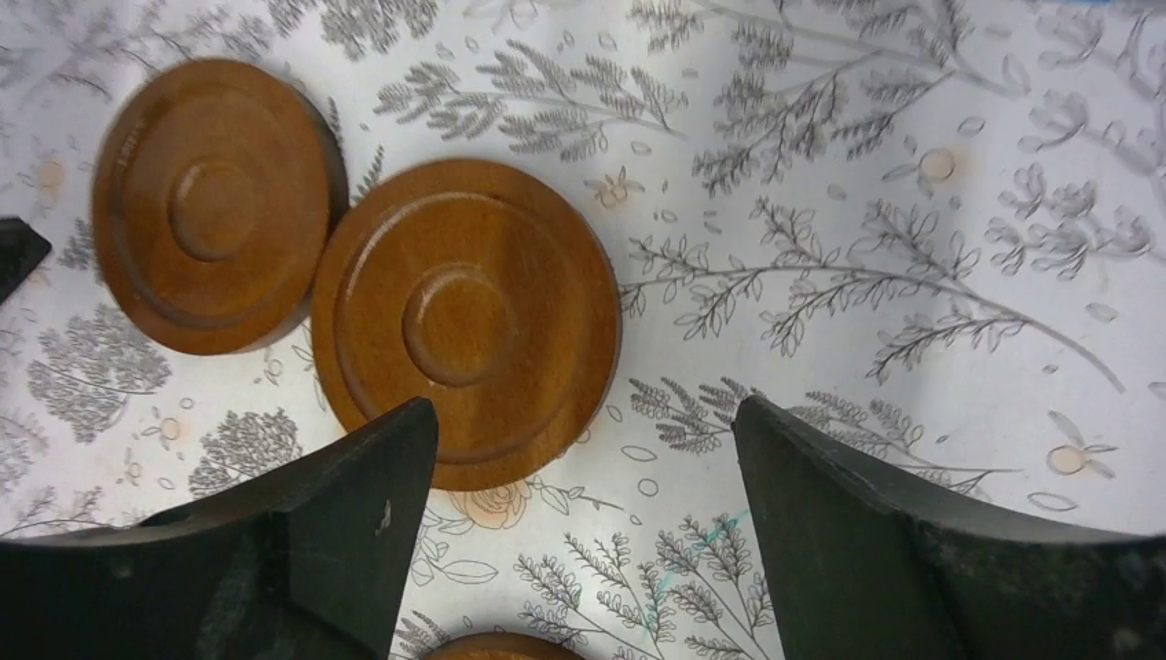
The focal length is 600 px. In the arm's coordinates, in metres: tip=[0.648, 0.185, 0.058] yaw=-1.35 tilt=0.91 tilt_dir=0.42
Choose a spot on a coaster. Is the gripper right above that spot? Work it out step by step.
Coaster: at (468, 299)
Where the gripper would land: (620, 395)
Gap right in the image ≈ -0.050 m
Gap up in the image ≈ 0.032 m
Image right, in the arm's axes = (cos(yaw), sin(yaw)) = (cos(-1.35), sin(-1.35)) = (0.219, -0.976)
Image up, in the arm's axes = (-sin(yaw), cos(yaw)) = (0.976, 0.219)
Move = gap right · image right + gap up · image up = -0.050 · (0.219, -0.976) + 0.032 · (0.976, 0.219) = (0.020, 0.056) m
Target = tip + move = (0.648, 0.185) + (0.020, 0.056) = (0.668, 0.241) m
Distance to move = √(0.020² + 0.056²) = 0.059 m
Lined up (within 0.02 m)? 0.059 ≥ 0.02, so no
